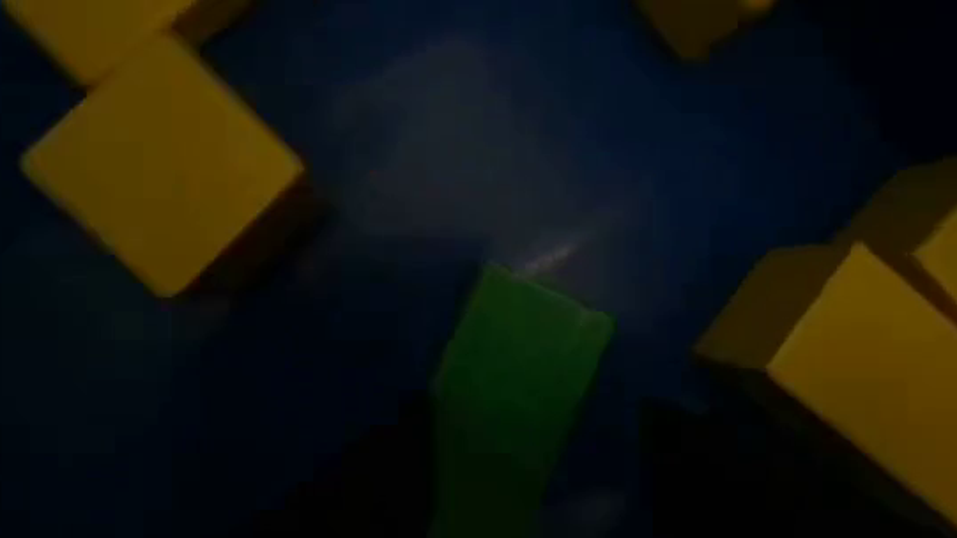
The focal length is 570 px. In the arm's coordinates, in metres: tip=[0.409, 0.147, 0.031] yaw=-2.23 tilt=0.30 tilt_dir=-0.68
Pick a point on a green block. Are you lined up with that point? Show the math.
Green block: at (528, 344)
Spot straight below the gripper: (539, 423)
Gap right in the picture ≈ -0.003 m
Gap up in the picture ≈ 0.015 m
Picture right, in the arm's axes = (cos(yaw), sin(yaw)) = (cos(-2.23), sin(-2.23)) = (-0.612, -0.790)
Picture up, in the arm's axes = (-sin(yaw), cos(yaw)) = (0.790, -0.612)
Move = gap right * picture right + gap up * picture up = -0.003 * (-0.612, -0.790) + 0.015 * (0.790, -0.612) = (0.014, -0.007) m
New position = tip + move = (0.409, 0.147) + (0.014, -0.007) = (0.423, 0.140) m
Distance to move = sqrt(0.014^2 + (-0.007)^2) = 0.016 m
Lined up (within 0.02 m)? 0.016 < 0.02, so yes
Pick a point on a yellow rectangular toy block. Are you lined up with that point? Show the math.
Yellow rectangular toy block: at (952, 222)
Spot straight below the gripper: (539, 423)
Gap right in the picture ≈ 0.069 m
Gap up in the picture ≈ 0.036 m
Picture right, in the arm's axes = (cos(yaw), sin(yaw)) = (cos(-2.23), sin(-2.23)) = (-0.612, -0.790)
Picture up, in the arm's axes = (-sin(yaw), cos(yaw)) = (0.790, -0.612)
Move = gap right * picture right + gap up * picture up = 0.069 * (-0.612, -0.790) + 0.036 * (0.790, -0.612) = (-0.014, -0.077) m
New position = tip + move = (0.409, 0.147) + (-0.014, -0.077) = (0.395, 0.070) m
Distance to move = sqrt((-0.014)^2 + (-0.077)^2) = 0.078 m
Lined up (within 0.02 m)? 0.078 >= 0.02, so no
